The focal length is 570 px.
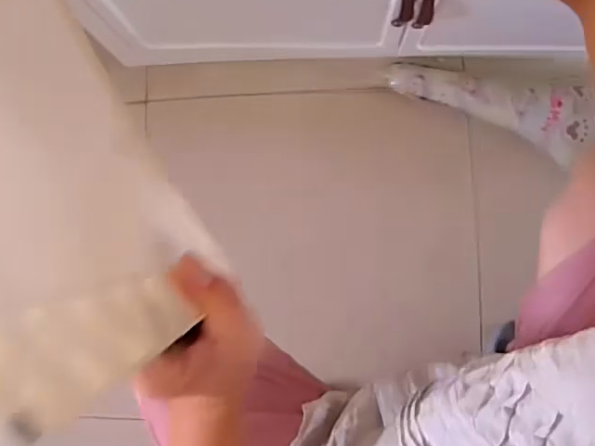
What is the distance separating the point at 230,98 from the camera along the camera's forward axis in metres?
0.865

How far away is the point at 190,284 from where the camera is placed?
245 millimetres

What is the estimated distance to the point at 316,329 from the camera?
862 millimetres

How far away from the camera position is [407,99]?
841 mm

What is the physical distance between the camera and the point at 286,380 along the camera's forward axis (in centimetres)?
57.0

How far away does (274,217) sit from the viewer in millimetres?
873

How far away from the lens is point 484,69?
2.692 ft

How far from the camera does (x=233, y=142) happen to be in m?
0.866

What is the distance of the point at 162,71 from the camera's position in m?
0.866
